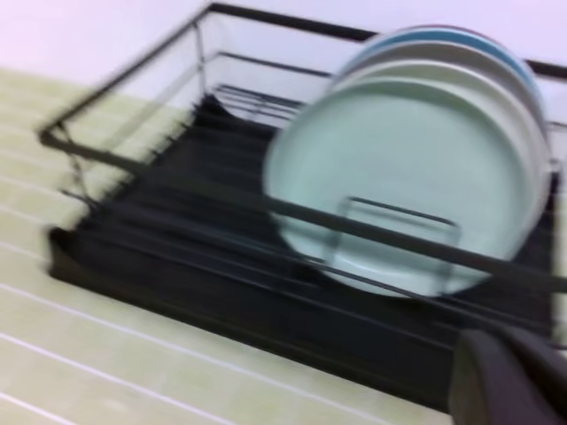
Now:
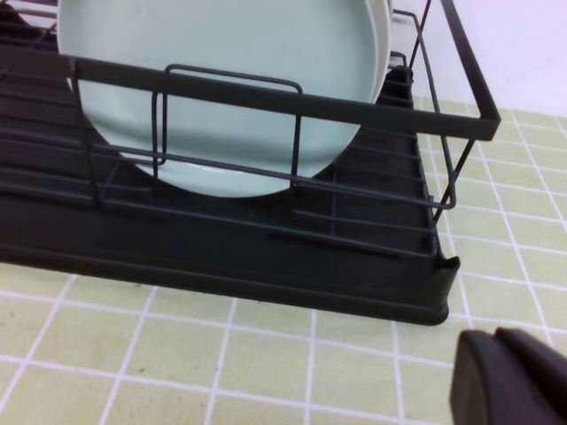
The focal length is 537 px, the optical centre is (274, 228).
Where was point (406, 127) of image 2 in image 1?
[548, 288]
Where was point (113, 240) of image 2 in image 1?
[286, 325]
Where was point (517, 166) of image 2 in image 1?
out of view
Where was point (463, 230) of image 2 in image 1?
out of view
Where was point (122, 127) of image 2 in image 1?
[301, 229]
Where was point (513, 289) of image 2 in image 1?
out of view
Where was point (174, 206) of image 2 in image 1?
[335, 299]
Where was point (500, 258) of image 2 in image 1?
out of view
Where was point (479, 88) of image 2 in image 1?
out of view
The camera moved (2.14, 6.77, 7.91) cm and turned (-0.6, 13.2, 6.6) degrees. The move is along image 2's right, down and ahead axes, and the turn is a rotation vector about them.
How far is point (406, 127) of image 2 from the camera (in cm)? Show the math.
Match in image 1: (548, 288)
Lens distortion: small
With the camera's turn undone = (548, 288) rotated by (0.6, -13.2, -6.6) degrees = (410, 255)
Shift in y = 255 − 127 = 128 px
Pixels from centre = 255 − 228 = 27 px
Depth = (focal length × move down − pixels from centre × move ahead) / shift = (537 × 6.77 − 27 × 7.91) / 128 = (3635.49 − 213.57) / 128 = 3421.92 / 128 = 26.7 cm
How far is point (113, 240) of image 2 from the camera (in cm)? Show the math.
Match in image 1: (286, 325)
Lens distortion: small
With the camera's turn undone = (286, 325) rotated by (0.6, -13.2, -6.6) degrees = (172, 326)
Shift in y = 326 − 240 = 86 px
Pixels from centre = 326 − 228 = 98 px
Depth = (focal length × move down − pixels from centre × move ahead) / shift = (537 × 6.77 − 98 × 7.91) / 86 = (3635.49 − 775.18) / 86 = 2860.31 / 86 = 33.3 cm
